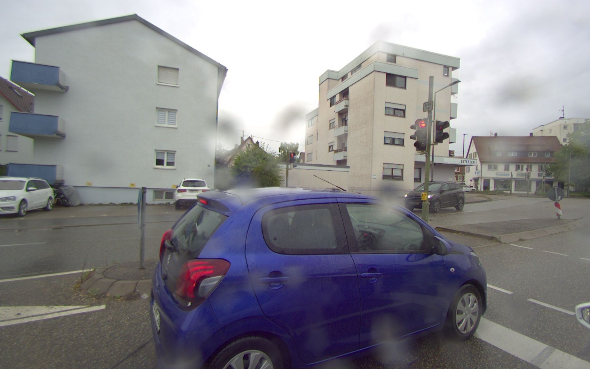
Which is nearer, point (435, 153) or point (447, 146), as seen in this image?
point (435, 153)

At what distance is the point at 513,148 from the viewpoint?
67.2 metres

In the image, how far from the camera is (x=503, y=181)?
6784 cm

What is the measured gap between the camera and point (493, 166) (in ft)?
222

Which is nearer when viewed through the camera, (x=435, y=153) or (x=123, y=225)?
(x=123, y=225)

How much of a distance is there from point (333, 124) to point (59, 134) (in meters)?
26.4

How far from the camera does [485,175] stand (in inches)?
2668

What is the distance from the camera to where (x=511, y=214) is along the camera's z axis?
1368cm

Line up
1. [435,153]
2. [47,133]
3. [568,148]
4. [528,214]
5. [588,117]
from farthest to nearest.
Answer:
[588,117], [568,148], [435,153], [47,133], [528,214]

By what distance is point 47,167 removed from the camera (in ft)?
54.7

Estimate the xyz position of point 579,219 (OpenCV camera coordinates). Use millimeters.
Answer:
(11911, 1336, 12770)

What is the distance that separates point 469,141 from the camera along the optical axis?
243 feet

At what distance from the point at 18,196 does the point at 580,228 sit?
793 inches

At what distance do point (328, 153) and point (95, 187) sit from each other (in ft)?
84.3

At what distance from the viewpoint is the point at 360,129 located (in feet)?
102

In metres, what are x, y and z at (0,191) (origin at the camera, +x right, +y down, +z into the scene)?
(-10.75, 0.16, 10.98)

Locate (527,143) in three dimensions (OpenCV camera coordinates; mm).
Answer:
(51963, -9315, 68337)

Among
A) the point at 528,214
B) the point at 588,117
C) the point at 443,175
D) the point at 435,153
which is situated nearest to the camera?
the point at 528,214

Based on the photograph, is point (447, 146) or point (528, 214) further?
point (447, 146)

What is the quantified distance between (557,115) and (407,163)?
63936mm

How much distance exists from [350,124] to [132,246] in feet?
78.0

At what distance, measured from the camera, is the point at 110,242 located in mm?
18710

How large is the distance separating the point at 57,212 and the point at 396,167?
27.0m
